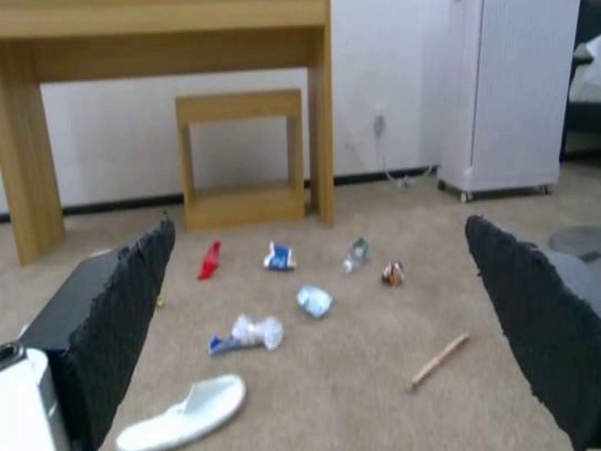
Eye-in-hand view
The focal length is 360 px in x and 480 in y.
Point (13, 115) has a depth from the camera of 1399 mm.
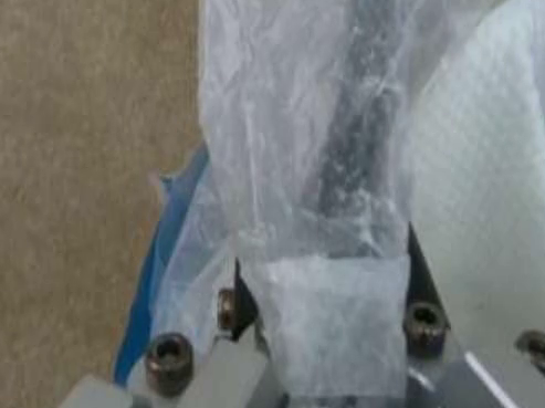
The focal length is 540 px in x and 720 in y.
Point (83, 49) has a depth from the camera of 440 mm.
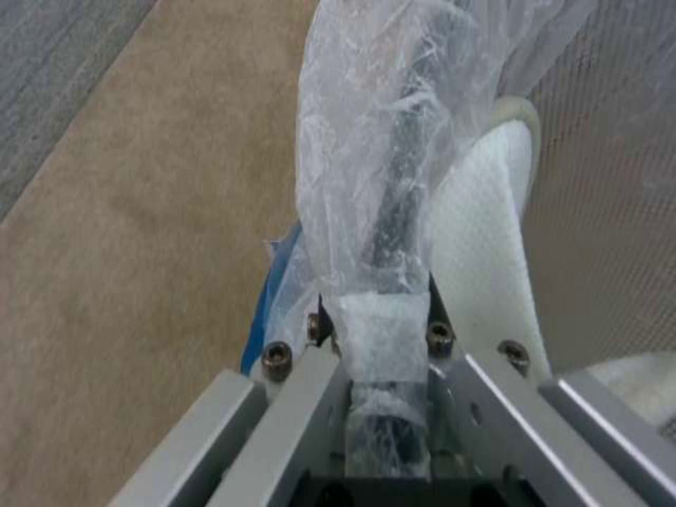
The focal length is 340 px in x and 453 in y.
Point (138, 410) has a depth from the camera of 354 mm.
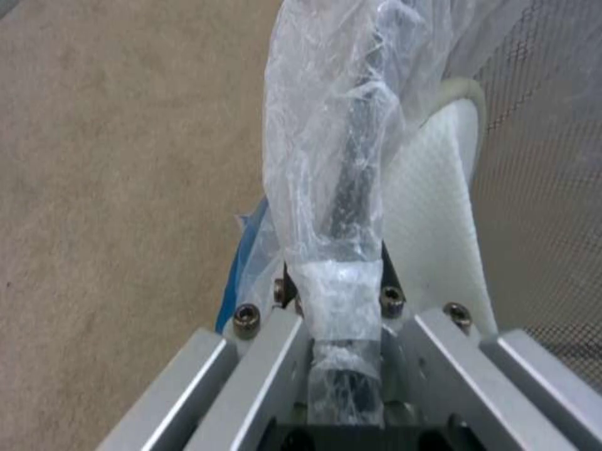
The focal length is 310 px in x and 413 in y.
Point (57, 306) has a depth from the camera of 384 mm.
